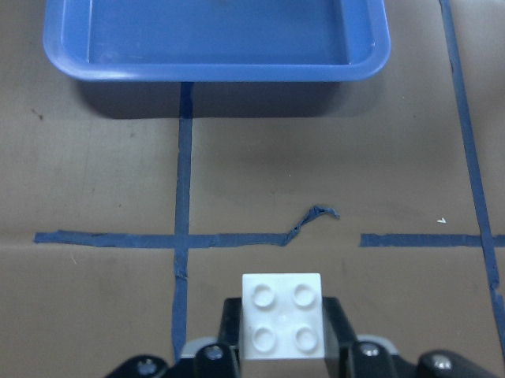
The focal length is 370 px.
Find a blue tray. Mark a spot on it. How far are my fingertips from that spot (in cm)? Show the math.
Where the fingertips would meet: at (281, 320), depth ~ 16.0 cm
Blue tray: at (97, 39), depth ~ 30.2 cm
Forward = object depth - fingertip depth = 30.2 - 16.0 = 14.2 cm
Right of the fingertips ~ -14.1 cm
Down from the fingertips ~ -18.1 cm
Total distance = sqrt(forward**2 + right**2 + down**2) = sqrt(14.2**2 + (-14.1)**2 + (-18.1)**2) = 27.0 cm
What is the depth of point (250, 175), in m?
0.285
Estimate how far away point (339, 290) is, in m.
0.268
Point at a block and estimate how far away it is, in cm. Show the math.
Pixel: (281, 324)
Opposite edges: (280, 274), (282, 358)
Span in the image = sqrt((282 - 280)**2 + (358 - 274)**2) = 84 px
Real span ~ 3.2 cm
Depth = focal length * real span / span in the image = 370 * 3.2 / 84 = 14.1 cm
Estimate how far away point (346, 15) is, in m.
0.325
